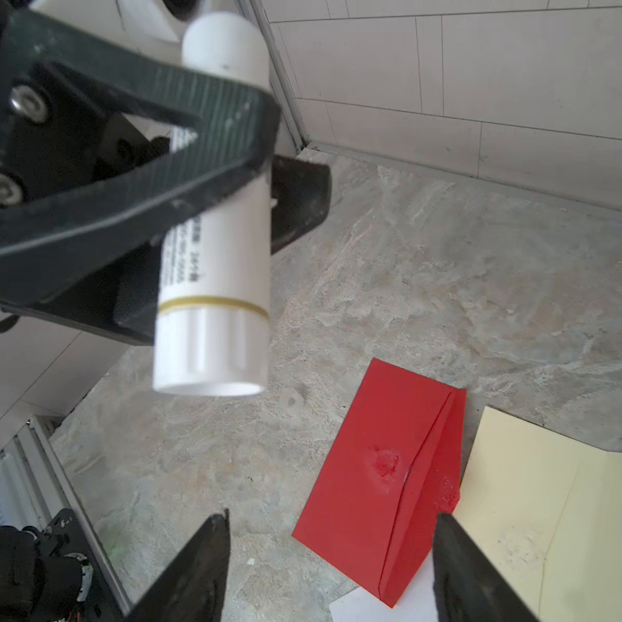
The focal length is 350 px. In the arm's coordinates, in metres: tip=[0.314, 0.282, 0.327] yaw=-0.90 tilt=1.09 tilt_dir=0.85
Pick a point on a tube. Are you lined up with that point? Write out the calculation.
Tube: pixel (214, 323)
Where the gripper would land if lowered vertically: (421, 571)
Error right in the picture ≈ -0.004 m
Error up in the picture ≈ 0.032 m
Picture right, in the arm's axes = (cos(yaw), sin(yaw)) = (cos(-0.90), sin(-0.90)) = (0.622, -0.783)
Picture up, in the arm's axes = (-sin(yaw), cos(yaw)) = (0.783, 0.622)
Move = error right × picture right + error up × picture up = -0.004 × (0.622, -0.783) + 0.032 × (0.783, 0.622) = (0.023, 0.023) m
New position = tip + move = (0.314, 0.282) + (0.023, 0.023) = (0.337, 0.305) m
Distance to move = √(0.023² + 0.023²) = 0.033 m
Lined up (within 0.02 m)? 0.033 ≥ 0.02, so no
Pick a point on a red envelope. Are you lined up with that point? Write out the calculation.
Red envelope: pixel (370, 484)
Where the gripper would land if lowered vertically: (421, 571)
Error right in the picture ≈ -0.042 m
Error up in the picture ≈ 0.077 m
Picture right, in the arm's axes = (cos(yaw), sin(yaw)) = (cos(-0.90), sin(-0.90)) = (0.622, -0.783)
Picture up, in the arm's axes = (-sin(yaw), cos(yaw)) = (0.783, 0.622)
Move = error right × picture right + error up × picture up = -0.042 × (0.622, -0.783) + 0.077 × (0.783, 0.622) = (0.034, 0.081) m
New position = tip + move = (0.314, 0.282) + (0.034, 0.081) = (0.348, 0.363) m
Distance to move = √(0.034² + 0.081²) = 0.088 m
Lined up (within 0.02 m)? 0.088 ≥ 0.02, so no
